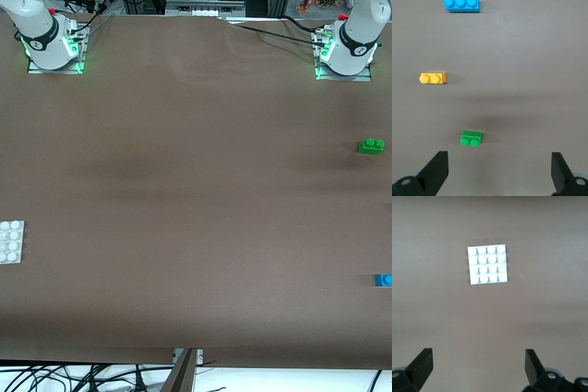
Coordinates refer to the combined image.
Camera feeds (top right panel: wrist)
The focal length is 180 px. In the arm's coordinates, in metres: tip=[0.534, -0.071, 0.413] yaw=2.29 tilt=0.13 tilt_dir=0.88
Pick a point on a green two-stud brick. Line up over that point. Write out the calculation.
Green two-stud brick: pixel (472, 139)
Spot straight below the gripper: (505, 81)
Offset right in the picture ≈ -0.112 m
Offset up in the picture ≈ -0.177 m
Picture right, in the arm's axes = (cos(yaw), sin(yaw)) = (cos(2.29), sin(2.29)) = (-0.659, 0.752)
Picture up, in the arm's axes = (-sin(yaw), cos(yaw)) = (-0.752, -0.659)
Move = offset right * picture right + offset up * picture up = -0.112 * (-0.659, 0.752) + (-0.177) * (-0.752, -0.659) = (0.207, 0.032) m
New position = tip + move = (0.534, -0.071) + (0.207, 0.032) = (0.741, -0.039) m
Distance to move = sqrt(0.207^2 + 0.032^2) = 0.209 m
Lined up to begin with (within 0.02 m)? 0.209 >= 0.02, so no
